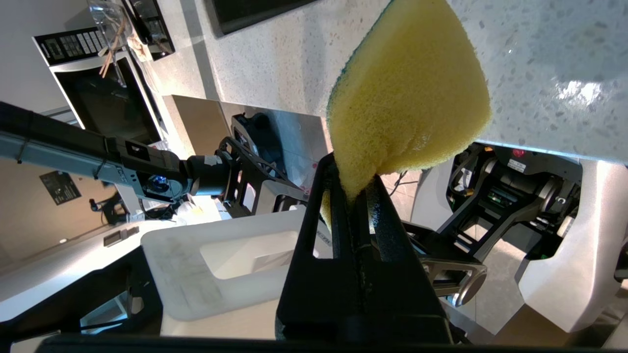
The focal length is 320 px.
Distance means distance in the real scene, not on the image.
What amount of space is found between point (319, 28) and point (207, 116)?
1.270 metres

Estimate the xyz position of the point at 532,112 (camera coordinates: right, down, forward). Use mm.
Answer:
(111, -31, 157)

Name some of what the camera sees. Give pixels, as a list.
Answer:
- yellow-green sponge [407,93]

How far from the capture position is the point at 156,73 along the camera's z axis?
1088 mm

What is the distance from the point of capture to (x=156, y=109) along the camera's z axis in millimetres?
1424

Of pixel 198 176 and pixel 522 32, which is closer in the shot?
pixel 522 32

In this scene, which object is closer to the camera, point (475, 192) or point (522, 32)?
point (522, 32)

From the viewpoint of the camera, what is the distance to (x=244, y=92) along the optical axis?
18.65 inches

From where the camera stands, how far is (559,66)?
5.52 inches

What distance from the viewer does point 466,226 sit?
918mm

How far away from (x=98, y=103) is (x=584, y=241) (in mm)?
1716

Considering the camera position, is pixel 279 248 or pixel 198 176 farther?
pixel 198 176

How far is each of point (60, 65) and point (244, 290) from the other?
52.50 inches

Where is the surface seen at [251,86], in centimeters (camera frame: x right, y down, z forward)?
(-8.4, -12.1, 44.0)

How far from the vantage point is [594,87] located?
0.436 feet

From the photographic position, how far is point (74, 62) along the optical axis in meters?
1.199

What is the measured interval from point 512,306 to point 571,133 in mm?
1377

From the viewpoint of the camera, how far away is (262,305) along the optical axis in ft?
1.047
